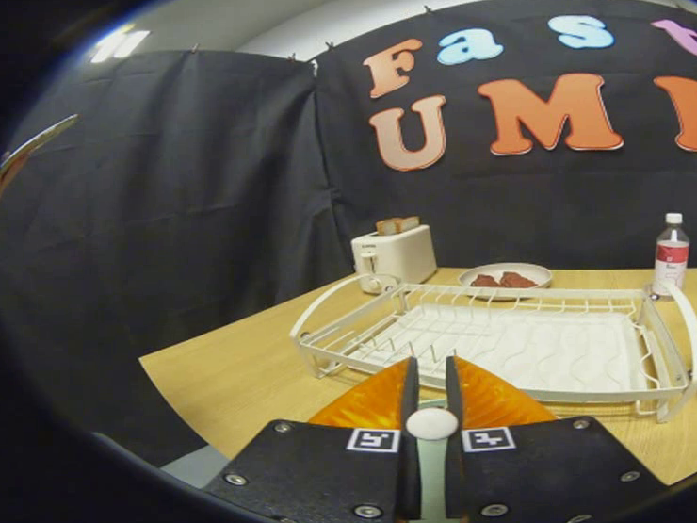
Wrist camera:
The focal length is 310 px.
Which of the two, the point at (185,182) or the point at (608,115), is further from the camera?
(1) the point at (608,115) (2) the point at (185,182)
2
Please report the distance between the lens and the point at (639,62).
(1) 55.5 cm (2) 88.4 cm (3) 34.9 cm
3
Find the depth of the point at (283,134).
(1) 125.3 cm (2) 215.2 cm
1
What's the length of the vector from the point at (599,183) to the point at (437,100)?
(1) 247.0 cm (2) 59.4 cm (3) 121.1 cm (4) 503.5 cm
2
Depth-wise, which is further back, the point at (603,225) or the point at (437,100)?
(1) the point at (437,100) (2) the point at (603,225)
1
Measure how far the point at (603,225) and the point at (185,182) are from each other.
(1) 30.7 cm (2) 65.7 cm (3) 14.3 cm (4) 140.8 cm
4
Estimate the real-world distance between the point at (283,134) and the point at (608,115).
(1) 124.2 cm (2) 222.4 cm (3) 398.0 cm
1
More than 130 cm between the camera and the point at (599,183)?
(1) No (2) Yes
1
